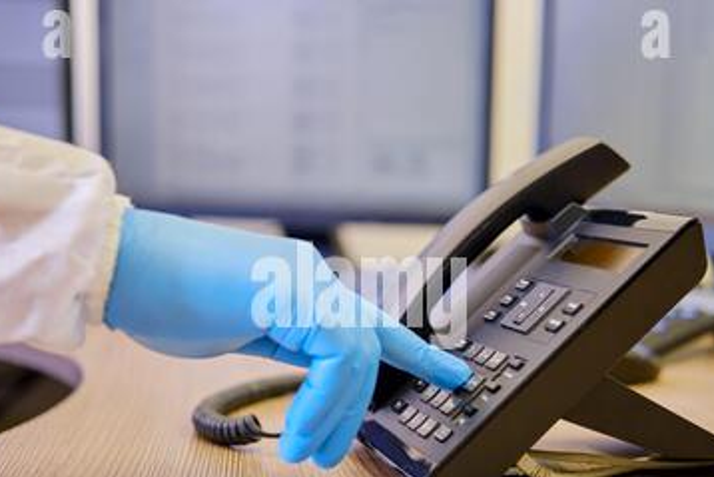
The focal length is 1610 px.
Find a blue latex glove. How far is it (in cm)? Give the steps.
Pixel: (224, 318)
Endpoints: (120, 246), (455, 386)
Span in pixels = √((455 − 120)² + (386 − 246)²) = 363 px
Real span ≈ 19.3 cm
Depth = focal length × real span / span in pixels = 1610 × 19.3 / 363 = 85.6 cm
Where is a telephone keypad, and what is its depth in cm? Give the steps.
Pixel: (489, 362)
Endpoints: (413, 434), (565, 288)
Span in pixels = √((565 − 413)² + (434 − 288)²) = 211 px
Real span ≈ 11.3 cm
Depth = focal length × real span / span in pixels = 1610 × 11.3 / 211 = 86.2 cm
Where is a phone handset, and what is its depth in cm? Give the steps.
Pixel: (497, 216)
Endpoints: (375, 390), (599, 140)
Span in pixels = √((599 − 375)² + (390 − 140)²) = 336 px
Real span ≈ 20.3 cm
Depth = focal length × real span / span in pixels = 1610 × 20.3 / 336 = 97.3 cm
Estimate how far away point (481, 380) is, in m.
0.859
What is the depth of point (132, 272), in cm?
84.6
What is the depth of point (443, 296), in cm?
95.9
